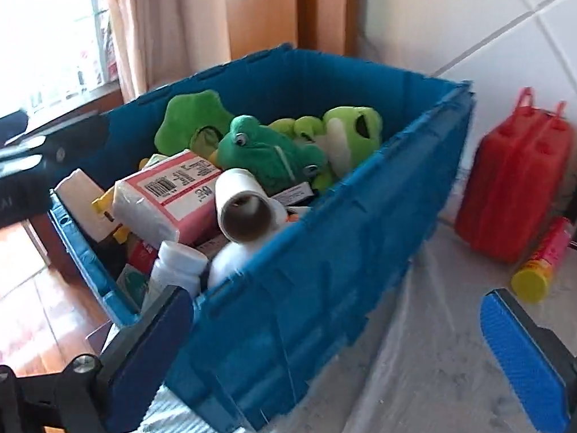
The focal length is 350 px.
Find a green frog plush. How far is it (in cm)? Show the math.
Location: (279, 164)
Opposite edges: (222, 138), (312, 179)
Apparent span = √((312 − 222)² + (179 − 138)²) = 99 px
Physical span ≈ 12.8 cm
Depth = focal length × physical span / apparent span = 350 × 12.8 / 99 = 45.3 cm
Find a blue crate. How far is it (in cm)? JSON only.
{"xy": [266, 331], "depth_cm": 23.6}
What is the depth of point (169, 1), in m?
1.260
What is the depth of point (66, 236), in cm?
23.7
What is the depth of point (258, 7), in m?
0.845
